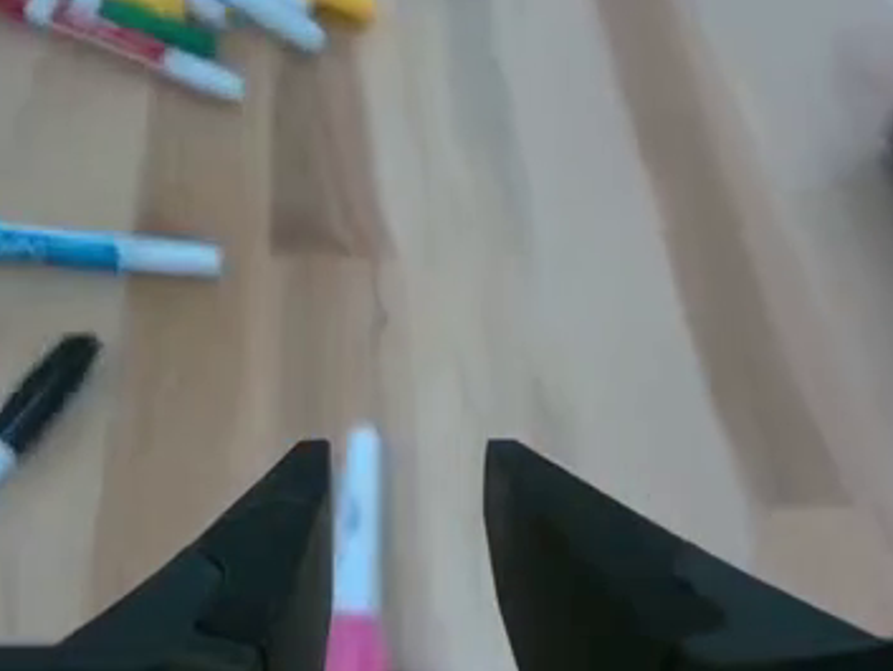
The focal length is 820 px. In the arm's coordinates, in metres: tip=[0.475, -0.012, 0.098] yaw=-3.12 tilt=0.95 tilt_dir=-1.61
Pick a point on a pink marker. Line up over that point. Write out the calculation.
Pink marker: pixel (352, 563)
Going straight down, the gripper lands at: (337, 647)
Offset right in the picture ≈ 0.003 m
Offset up in the picture ≈ 0.017 m
Picture right, in the arm's axes = (cos(yaw), sin(yaw)) = (cos(-3.12), sin(-3.12)) = (-1.000, -0.022)
Picture up, in the arm's axes = (-sin(yaw), cos(yaw)) = (0.022, -1.000)
Move = offset right × picture right + offset up × picture up = 0.003 × (-1.000, -0.022) + 0.017 × (0.022, -1.000) = (-0.003, -0.017) m
Goal = tip + move = (0.475, -0.012) + (-0.003, -0.017) = (0.472, -0.029) m
Distance to move = √((-0.003)² + (-0.017)²) = 0.017 m
Already lined up (within 0.02 m)? 0.017 < 0.02, so yes
